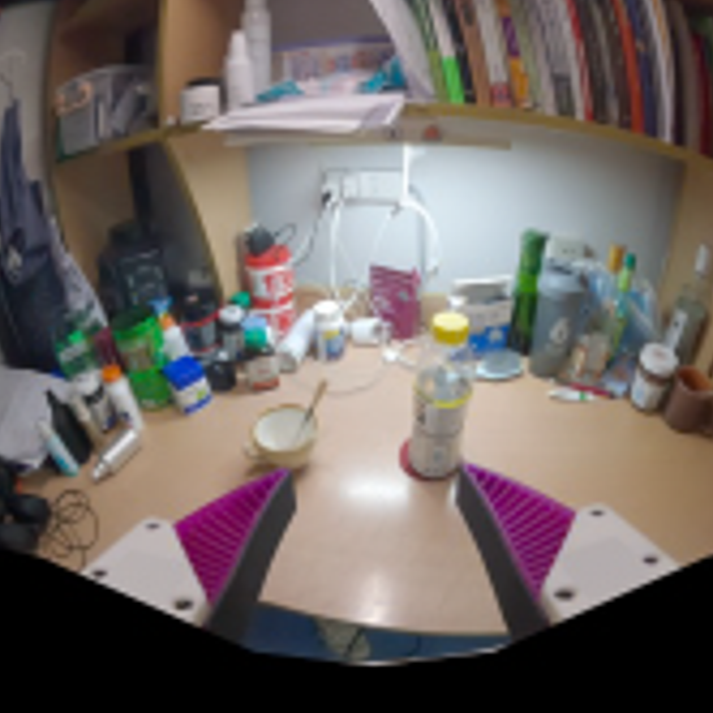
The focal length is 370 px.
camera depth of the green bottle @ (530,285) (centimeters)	66.6
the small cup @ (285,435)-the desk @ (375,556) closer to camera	desk
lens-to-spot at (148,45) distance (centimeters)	60.5
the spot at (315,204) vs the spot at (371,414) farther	spot at (315,204)
